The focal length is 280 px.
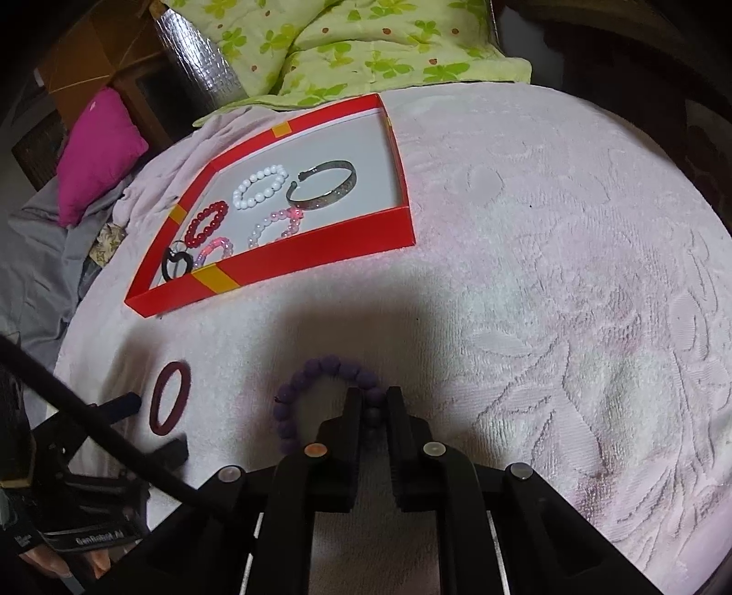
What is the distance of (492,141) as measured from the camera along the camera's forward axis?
0.22 metres

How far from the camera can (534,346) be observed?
0.390 feet

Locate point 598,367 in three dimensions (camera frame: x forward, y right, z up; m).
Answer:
(0.103, 0.111, -0.022)

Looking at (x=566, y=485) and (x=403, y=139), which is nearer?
(x=566, y=485)

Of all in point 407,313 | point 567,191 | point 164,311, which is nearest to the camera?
point 407,313

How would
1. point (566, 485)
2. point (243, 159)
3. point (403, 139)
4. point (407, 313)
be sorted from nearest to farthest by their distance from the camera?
1. point (566, 485)
2. point (407, 313)
3. point (403, 139)
4. point (243, 159)

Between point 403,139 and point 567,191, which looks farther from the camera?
point 403,139

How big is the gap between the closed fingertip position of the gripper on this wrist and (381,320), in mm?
41

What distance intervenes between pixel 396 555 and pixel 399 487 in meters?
0.05

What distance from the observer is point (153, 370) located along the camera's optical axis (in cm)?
18.2

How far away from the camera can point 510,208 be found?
0.17m

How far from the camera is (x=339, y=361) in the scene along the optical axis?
13.8 centimetres

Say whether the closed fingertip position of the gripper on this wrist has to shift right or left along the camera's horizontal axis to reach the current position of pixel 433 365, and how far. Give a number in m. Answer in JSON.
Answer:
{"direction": "right", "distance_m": 0.028}

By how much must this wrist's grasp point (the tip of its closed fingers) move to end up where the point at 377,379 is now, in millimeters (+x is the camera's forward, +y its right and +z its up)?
(0, 2, 10)

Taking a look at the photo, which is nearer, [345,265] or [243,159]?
[345,265]

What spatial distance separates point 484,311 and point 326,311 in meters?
0.09

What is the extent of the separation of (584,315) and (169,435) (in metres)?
0.27

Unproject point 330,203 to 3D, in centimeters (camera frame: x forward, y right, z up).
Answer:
(20.0, -3.1, 9.1)

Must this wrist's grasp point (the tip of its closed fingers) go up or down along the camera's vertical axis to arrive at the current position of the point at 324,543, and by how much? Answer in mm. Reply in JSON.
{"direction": "down", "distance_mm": 62}

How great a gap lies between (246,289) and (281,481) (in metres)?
0.15

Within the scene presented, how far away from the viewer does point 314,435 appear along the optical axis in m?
0.12

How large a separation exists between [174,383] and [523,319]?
0.23m

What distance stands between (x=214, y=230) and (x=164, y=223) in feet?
0.30

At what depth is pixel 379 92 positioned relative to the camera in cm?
40.0

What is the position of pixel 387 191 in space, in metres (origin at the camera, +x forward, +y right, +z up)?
(0.193, 0.012, 0.097)

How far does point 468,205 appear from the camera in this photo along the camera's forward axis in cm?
17.3

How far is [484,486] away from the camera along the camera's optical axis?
6.6 centimetres
